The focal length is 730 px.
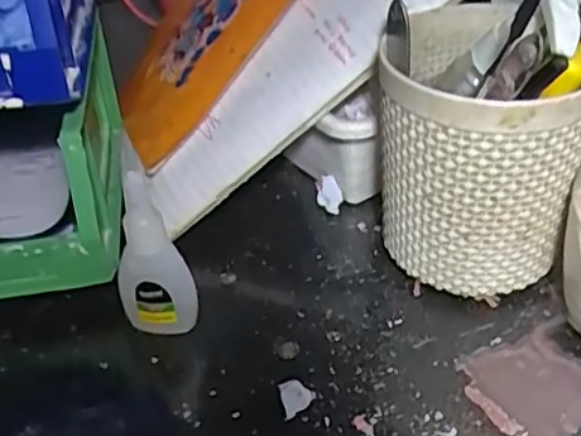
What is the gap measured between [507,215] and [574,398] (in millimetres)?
81

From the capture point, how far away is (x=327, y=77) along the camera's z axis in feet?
1.177

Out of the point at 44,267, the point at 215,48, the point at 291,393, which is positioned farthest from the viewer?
the point at 215,48

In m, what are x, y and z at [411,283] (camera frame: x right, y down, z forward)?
(0.060, 0.033, 0.358)

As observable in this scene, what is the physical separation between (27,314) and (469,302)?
0.211 m

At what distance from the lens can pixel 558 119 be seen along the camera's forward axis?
0.925 ft

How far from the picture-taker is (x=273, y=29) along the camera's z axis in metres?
0.383

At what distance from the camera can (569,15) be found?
0.264m

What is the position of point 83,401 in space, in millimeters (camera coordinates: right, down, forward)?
(-89, 79, 314)

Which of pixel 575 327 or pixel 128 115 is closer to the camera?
pixel 575 327

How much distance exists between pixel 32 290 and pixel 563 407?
24.4 cm

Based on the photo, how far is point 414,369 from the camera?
1.042 feet

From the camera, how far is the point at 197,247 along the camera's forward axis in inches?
15.16

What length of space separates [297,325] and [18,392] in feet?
0.422

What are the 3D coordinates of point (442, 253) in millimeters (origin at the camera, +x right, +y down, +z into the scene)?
(70, 16, 334)

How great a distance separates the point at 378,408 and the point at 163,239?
115 mm

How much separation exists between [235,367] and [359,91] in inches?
5.95

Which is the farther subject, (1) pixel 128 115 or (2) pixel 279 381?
(1) pixel 128 115

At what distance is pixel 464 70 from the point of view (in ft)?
1.039

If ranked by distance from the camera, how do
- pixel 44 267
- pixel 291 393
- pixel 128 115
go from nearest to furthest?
pixel 291 393 < pixel 44 267 < pixel 128 115

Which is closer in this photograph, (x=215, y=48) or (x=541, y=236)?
(x=541, y=236)

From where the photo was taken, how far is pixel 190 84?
40.4cm

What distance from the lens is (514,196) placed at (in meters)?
0.304
